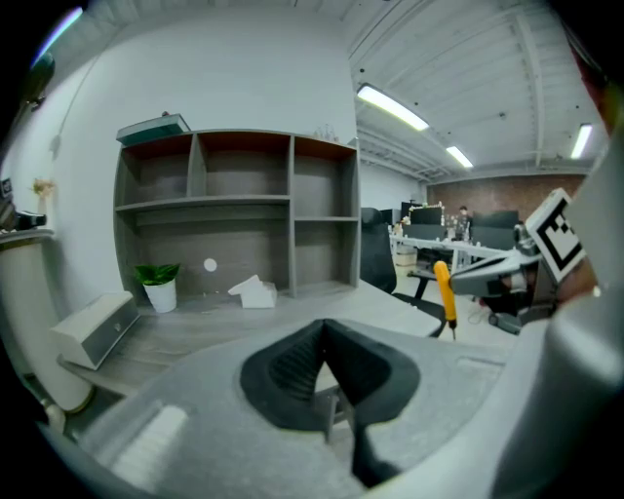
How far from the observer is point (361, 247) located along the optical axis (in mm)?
1026

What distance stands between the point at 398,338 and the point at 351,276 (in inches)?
21.24

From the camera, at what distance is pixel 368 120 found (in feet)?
6.363

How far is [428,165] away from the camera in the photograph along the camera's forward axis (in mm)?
3023

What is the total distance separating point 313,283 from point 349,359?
0.550m

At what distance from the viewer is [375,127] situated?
82.40 inches

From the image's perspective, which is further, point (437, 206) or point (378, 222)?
point (437, 206)

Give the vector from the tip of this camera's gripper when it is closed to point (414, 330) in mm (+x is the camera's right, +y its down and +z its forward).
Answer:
(227, 146, 177)

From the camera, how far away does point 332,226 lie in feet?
2.055

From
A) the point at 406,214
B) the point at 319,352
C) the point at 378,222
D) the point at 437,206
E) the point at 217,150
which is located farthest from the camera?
the point at 406,214

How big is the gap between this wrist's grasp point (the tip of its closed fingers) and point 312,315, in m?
0.309

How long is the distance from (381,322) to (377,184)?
3.897m

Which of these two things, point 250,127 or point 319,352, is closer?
point 319,352

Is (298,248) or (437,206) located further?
(437,206)

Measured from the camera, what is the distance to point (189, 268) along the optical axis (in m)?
0.450

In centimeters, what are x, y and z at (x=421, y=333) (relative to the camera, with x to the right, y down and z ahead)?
(24.6, 20.2, 27.3)

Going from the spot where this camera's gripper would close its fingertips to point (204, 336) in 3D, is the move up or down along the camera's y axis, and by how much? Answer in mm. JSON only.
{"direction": "down", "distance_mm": 155}

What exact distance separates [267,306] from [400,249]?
2734 mm

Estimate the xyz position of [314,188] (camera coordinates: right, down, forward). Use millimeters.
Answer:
(-9, -245, 576)

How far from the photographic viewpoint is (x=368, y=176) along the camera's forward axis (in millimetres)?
3359

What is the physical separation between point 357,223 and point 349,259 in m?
0.156

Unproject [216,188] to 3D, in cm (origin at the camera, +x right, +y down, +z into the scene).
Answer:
(-35.9, -21.6, 44.9)

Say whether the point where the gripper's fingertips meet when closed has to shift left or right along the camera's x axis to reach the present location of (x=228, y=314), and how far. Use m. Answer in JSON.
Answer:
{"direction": "left", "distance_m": 0.264}

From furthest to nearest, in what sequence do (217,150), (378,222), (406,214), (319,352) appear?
(406,214), (378,222), (217,150), (319,352)

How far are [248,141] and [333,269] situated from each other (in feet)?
1.973

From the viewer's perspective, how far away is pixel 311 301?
46.6 cm

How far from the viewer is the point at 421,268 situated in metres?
2.902
